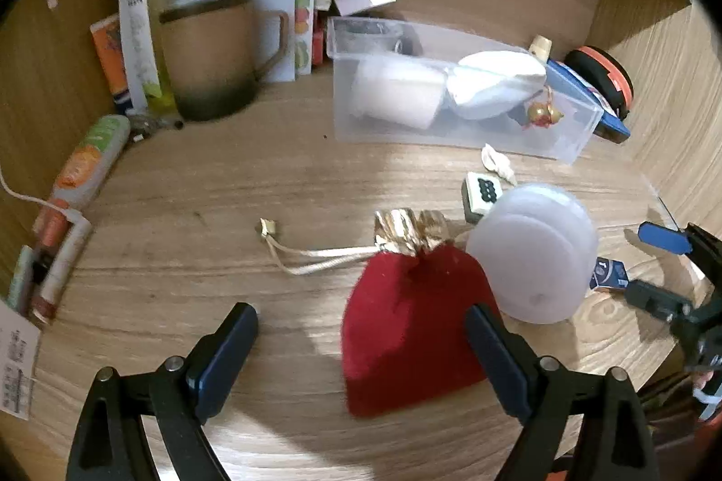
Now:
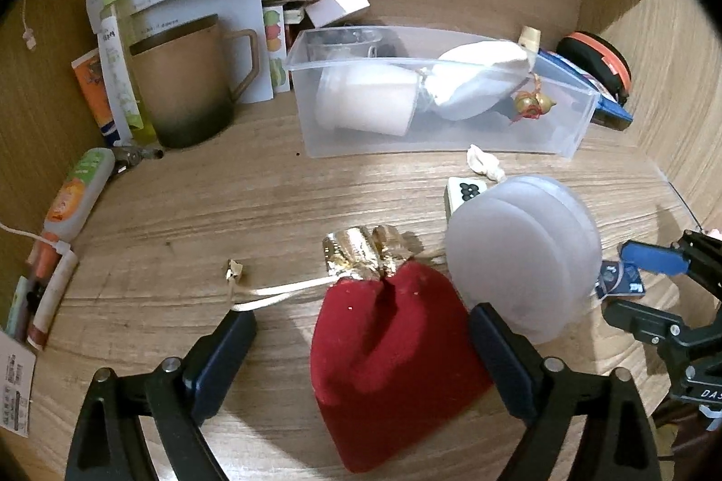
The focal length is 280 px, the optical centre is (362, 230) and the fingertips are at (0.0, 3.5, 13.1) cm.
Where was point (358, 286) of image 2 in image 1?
[395, 259]
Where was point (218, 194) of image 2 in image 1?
[247, 169]
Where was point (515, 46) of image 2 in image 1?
[532, 59]
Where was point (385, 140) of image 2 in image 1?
[409, 132]
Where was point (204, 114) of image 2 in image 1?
[229, 89]
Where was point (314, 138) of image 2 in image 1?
[344, 123]
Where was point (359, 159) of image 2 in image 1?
[384, 147]
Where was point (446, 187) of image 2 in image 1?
[464, 181]
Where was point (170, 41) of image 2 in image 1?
[202, 14]
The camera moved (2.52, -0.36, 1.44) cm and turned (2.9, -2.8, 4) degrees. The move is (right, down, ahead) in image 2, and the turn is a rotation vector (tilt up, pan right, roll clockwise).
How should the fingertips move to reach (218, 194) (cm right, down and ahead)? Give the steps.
In image 1: (247, 169)
Lens distortion: too large to triangulate
Depth by eye ≈ 17.6 cm
Right of the camera ≈ -10.0 cm
Down from the camera ≈ -2.5 cm
From the fingertips = (right, down, depth) - fingertips = (-10.0, -2.5, 17.6) - (0.0, 3.5, 13.1) = (-10.0, -6.0, 4.5) cm
Between the fingers? no
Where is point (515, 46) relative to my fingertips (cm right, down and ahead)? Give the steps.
In image 1: (532, 59)
Lens distortion: too large to triangulate
Depth by eye ≈ 14.3 cm
Right of the camera ≈ 10.7 cm
Down from the camera ≈ -12.9 cm
From the fingertips = (right, down, depth) - fingertips = (10.7, -12.9, 14.3) - (0.0, 3.5, 13.1) = (10.7, -16.4, 1.2) cm
Between the fingers? no
